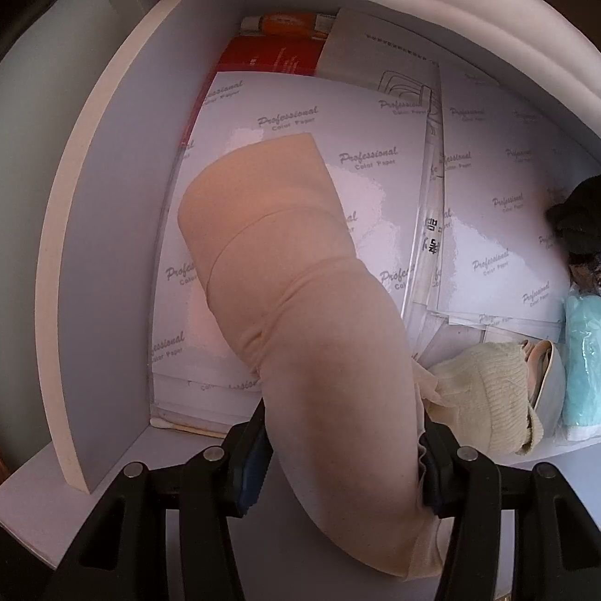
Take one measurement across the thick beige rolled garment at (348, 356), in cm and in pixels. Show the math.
Physical span ~ 5.7 cm
Endpoints: (261, 396), (404, 331)
Apparent span = sqrt((404 - 261)**2 + (396 - 331)**2) = 157 px
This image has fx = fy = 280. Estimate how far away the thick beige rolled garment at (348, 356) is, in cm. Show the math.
Distance = focal length * physical span / apparent span = 280 * 5.7 / 157 = 10.2 cm
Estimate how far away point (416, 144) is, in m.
0.15
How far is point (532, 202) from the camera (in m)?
0.17
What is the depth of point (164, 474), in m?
0.07
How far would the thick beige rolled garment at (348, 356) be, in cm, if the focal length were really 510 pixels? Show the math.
Distance = focal length * physical span / apparent span = 510 * 5.7 / 157 = 18.5 cm
